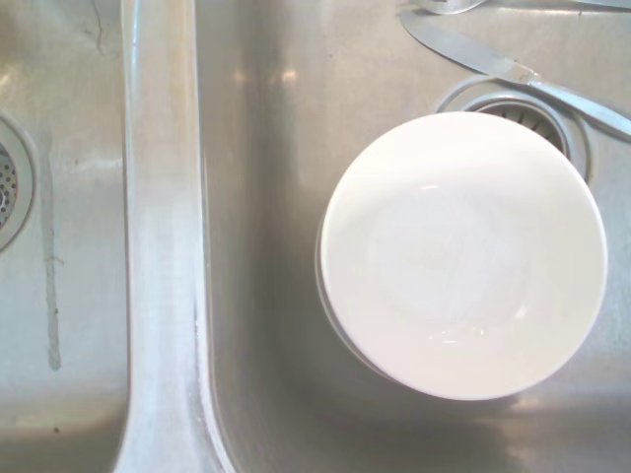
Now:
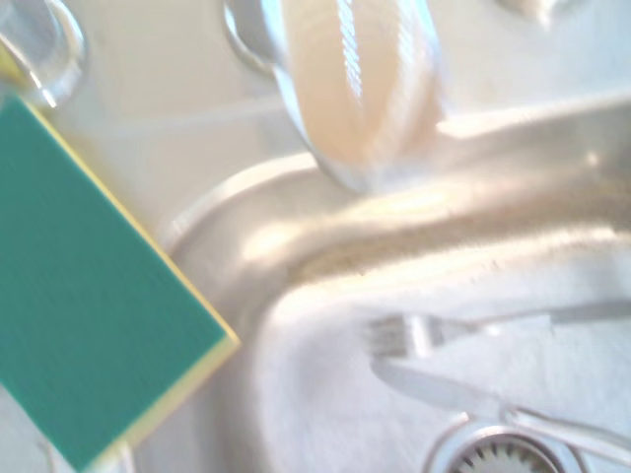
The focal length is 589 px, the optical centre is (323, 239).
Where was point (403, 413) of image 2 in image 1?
[423, 65]
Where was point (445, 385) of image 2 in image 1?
[467, 46]
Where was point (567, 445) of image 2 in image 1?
[575, 121]
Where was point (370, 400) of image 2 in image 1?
[394, 46]
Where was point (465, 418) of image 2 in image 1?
[482, 78]
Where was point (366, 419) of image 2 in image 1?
[387, 63]
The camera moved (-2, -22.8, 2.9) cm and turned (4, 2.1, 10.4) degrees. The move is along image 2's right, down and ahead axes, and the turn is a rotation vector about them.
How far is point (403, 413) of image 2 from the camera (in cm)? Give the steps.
Same point in image 1: (423, 65)
Lens distortion: small
Corrected for the turn = (423, 65) rotated by (-4, -2.1, -10.4) degrees = (371, 97)
Parallax in y = 97 − 413 = -316 px
Pixels from centre = 97 − 239 = -142 px
Depth = (focal length × move down − pixels from centre × move ahead) ÷ parallax = (589 × (-22.8) − (-142) × 2.9) ÷ (-316) = (-13429.2 − (-411.8)) ÷ (-316) = -13017.4 ÷ (-316) = 41.2 cm
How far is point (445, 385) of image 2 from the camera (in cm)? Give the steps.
Same point in image 1: (467, 46)
Lens distortion: small
Corrected for the turn = (467, 46) rotated by (-4, -2.1, -10.4) degrees = (409, 72)
Parallax in y = 72 − 385 = -313 px
Pixels from centre = 72 − 239 = -167 px
Depth = (focal length × move down − pixels from centre × move ahead) ÷ parallax = (589 × (-22.8) − (-167) × 2.9) ÷ (-313) = (-13429.2 − (-484.3)) ÷ (-313) = -12944.9 ÷ (-313) = 41.4 cm
